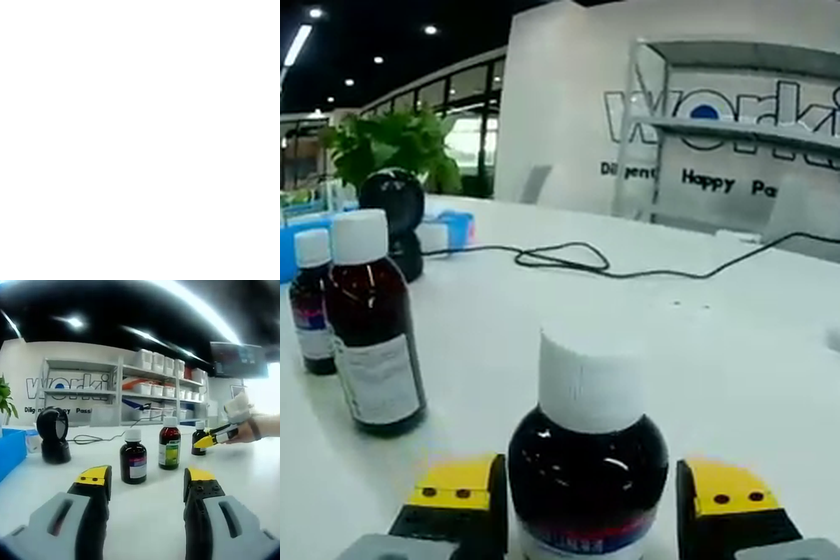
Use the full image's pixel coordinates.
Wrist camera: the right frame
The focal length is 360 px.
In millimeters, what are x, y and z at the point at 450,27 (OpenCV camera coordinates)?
(-1392, -2969, 3307)

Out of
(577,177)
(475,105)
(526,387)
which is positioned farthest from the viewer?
(475,105)

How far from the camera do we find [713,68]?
2094 mm

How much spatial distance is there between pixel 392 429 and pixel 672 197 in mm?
2627

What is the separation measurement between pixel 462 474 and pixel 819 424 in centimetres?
21.4

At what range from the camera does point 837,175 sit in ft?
5.66

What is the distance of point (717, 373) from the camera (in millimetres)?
239

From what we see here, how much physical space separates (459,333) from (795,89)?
258.5cm

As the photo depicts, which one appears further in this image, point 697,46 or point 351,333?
point 697,46

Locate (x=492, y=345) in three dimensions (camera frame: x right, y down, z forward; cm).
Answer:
(-5.4, 5.2, 27.9)

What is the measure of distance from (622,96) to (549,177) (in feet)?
3.21

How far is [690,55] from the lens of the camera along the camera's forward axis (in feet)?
6.48

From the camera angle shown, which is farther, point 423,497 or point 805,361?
point 805,361

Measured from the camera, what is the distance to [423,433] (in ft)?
0.57

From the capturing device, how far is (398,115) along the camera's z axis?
68.8cm

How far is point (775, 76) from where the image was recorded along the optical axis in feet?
5.98

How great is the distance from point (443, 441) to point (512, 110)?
3.52 m

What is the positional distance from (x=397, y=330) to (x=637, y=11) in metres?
3.21

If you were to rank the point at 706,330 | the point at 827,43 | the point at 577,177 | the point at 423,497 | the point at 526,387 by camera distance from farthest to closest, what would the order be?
the point at 577,177 > the point at 827,43 > the point at 706,330 > the point at 526,387 > the point at 423,497

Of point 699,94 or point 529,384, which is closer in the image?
point 529,384

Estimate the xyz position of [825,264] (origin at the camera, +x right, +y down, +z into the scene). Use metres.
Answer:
(0.586, -0.039, 0.633)

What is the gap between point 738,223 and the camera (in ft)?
7.25

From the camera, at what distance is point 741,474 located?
7.7cm
